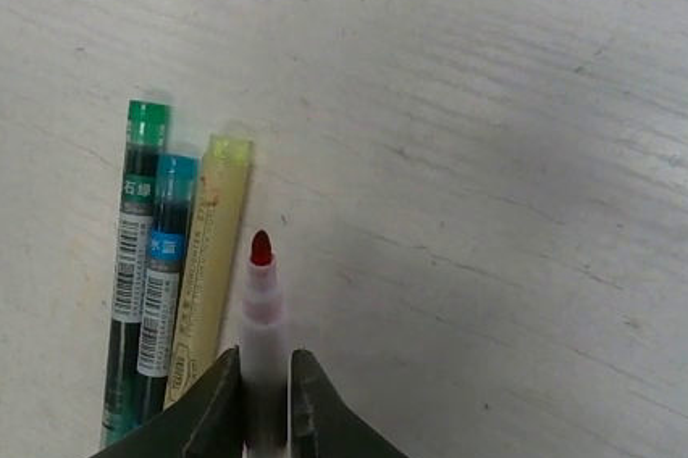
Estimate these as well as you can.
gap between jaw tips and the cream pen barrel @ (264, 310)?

1.6 inches.

